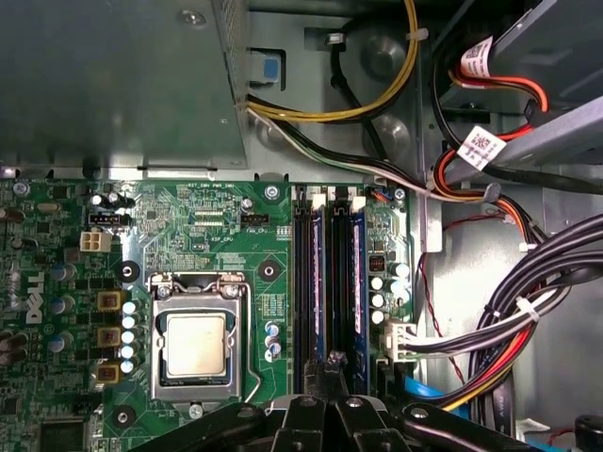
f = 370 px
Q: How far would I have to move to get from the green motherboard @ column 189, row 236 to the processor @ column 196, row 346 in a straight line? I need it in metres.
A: ~0.058 metres
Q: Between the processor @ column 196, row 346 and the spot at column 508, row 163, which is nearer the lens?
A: the spot at column 508, row 163
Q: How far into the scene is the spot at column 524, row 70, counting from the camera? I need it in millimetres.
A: ~178 millimetres
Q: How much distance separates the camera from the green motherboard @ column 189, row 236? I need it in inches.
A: ~8.0 inches
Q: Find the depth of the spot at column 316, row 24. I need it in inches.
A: ~9.1 inches
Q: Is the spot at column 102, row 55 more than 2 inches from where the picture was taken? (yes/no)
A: yes
